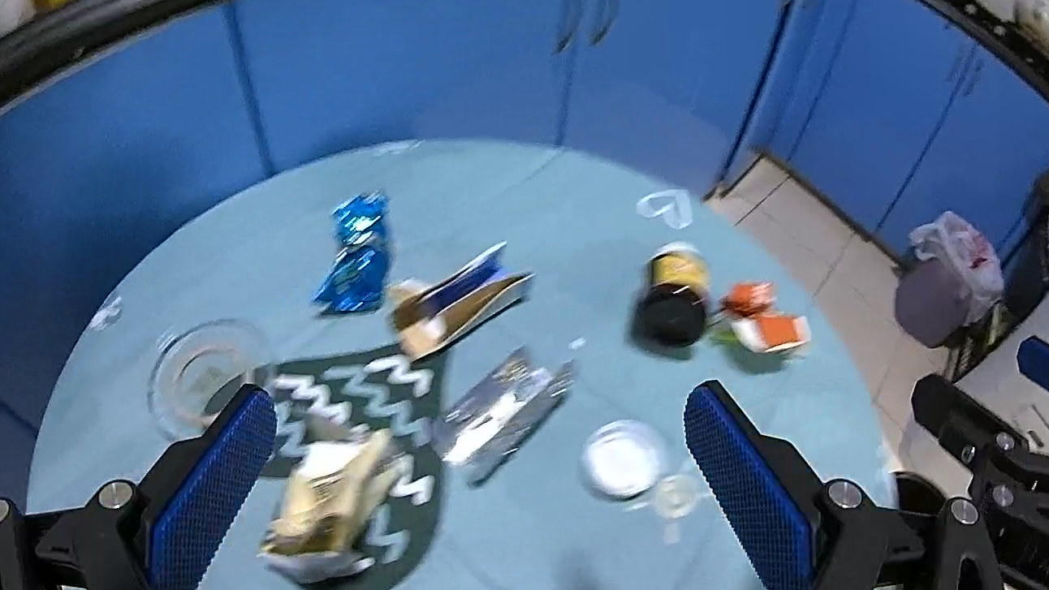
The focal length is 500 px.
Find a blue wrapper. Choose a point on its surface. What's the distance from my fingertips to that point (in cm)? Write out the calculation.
Where the fingertips would meet: pixel (478, 385), depth ≈ 13.1 cm
Blue wrapper: pixel (356, 280), depth ≈ 29.3 cm
Ahead = object depth − fingertip depth = 29.3 − 13.1 = 16.2 cm
Right of the fingertips ≈ -7.3 cm
Down from the fingertips ≈ -1.9 cm
Distance = √(ahead² + right² + down²) = √(16.2² + (-7.3)² + (-1.9)²) = 17.9 cm
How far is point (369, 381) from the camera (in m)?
0.27
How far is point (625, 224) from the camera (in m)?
0.36
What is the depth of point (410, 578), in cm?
19.4
